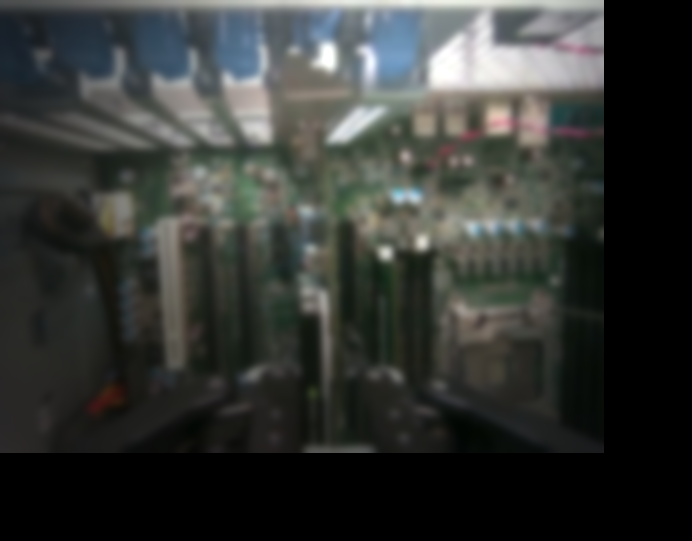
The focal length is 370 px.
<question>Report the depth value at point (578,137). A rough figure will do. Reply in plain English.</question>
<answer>Point (578,137) has a depth from the camera of 226 mm.</answer>
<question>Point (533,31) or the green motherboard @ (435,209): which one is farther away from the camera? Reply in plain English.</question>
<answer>Checking point (533,31) against the green motherboard @ (435,209), the farther from the camera turns out to be the green motherboard @ (435,209).</answer>
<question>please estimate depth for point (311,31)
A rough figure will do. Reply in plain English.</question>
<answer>From the lens, point (311,31) is about 98 mm away.</answer>
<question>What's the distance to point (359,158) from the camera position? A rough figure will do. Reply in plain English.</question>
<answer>The camera is separated from point (359,158) by 220 mm.</answer>
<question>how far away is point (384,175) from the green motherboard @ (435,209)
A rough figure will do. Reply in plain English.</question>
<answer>The estimated distance from point (384,175) to the green motherboard @ (435,209) is 38 mm.</answer>
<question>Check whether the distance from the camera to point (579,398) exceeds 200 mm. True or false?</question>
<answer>True.</answer>
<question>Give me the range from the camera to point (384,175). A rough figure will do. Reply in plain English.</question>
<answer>From the lens, point (384,175) is about 221 mm away.</answer>
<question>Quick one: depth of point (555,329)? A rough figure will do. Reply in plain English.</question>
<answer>Along the camera's viewing axis, point (555,329) is 235 mm out.</answer>
